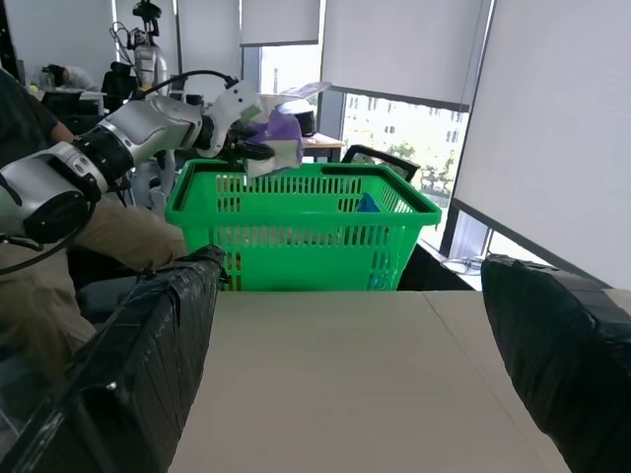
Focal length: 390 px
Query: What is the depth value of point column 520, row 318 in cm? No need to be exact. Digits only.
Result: 8
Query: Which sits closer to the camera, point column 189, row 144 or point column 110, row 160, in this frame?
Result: point column 110, row 160
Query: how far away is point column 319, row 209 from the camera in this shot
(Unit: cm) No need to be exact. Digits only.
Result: 80
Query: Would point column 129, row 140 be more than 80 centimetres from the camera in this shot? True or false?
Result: False
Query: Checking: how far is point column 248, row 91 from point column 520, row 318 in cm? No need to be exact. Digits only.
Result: 47
